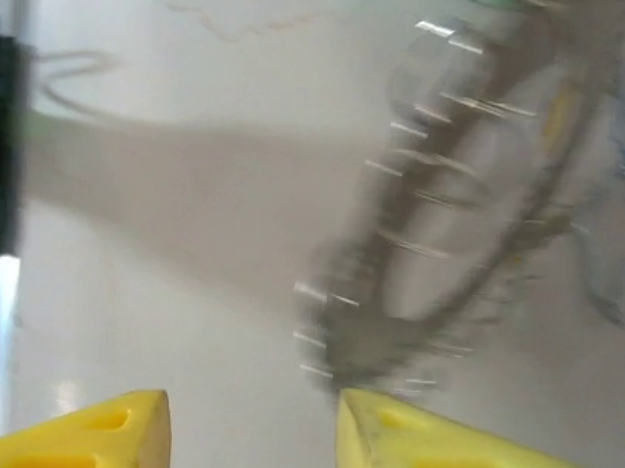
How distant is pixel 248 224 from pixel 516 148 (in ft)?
0.570

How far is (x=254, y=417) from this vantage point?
29.5 centimetres

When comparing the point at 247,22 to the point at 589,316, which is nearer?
the point at 589,316

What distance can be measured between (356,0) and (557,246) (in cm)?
25.2

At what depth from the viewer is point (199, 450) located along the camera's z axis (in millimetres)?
286

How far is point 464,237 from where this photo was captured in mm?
351

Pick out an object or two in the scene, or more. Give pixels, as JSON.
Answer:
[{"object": "keyring", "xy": [370, 240]}]

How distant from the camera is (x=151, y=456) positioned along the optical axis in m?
0.078

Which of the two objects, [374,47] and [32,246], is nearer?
[32,246]

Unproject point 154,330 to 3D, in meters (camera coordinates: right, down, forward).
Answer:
(-0.086, 0.052, 0.319)

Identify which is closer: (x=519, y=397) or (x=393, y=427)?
(x=393, y=427)

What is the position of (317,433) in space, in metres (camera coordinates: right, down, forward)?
(0.002, 0.095, 0.291)

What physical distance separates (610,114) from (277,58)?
226 mm

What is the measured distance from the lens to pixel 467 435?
0.079 meters

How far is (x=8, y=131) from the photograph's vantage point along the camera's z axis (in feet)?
1.280

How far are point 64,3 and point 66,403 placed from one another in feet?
1.152

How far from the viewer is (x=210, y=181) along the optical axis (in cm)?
37.5

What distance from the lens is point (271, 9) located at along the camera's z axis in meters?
0.470
